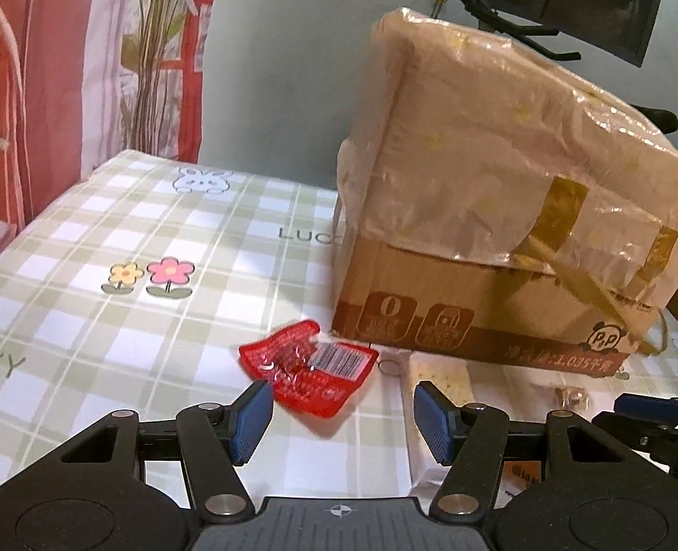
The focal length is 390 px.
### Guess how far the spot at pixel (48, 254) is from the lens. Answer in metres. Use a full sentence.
The spot at pixel (48, 254) is at a depth of 0.293 meters.

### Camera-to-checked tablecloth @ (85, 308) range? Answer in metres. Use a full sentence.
The photo places the checked tablecloth @ (85, 308) at a depth of 0.257 meters.

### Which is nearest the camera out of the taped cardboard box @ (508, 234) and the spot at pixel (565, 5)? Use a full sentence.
In the comparison between the taped cardboard box @ (508, 234) and the spot at pixel (565, 5), the closer to the camera is the taped cardboard box @ (508, 234).

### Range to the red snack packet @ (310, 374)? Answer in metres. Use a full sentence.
In camera coordinates, the red snack packet @ (310, 374) has a depth of 0.253 meters.

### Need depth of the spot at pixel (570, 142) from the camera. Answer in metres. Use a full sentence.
The range from the camera to the spot at pixel (570, 142) is 0.192 meters.

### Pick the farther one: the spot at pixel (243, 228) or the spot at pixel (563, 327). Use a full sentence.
Of the spot at pixel (243, 228) and the spot at pixel (563, 327), the one with the larger depth is the spot at pixel (243, 228).

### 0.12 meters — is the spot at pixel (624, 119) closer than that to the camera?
No.

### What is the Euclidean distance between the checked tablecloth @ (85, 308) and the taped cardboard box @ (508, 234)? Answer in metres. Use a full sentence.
The Euclidean distance from the checked tablecloth @ (85, 308) to the taped cardboard box @ (508, 234) measures 0.304 meters.

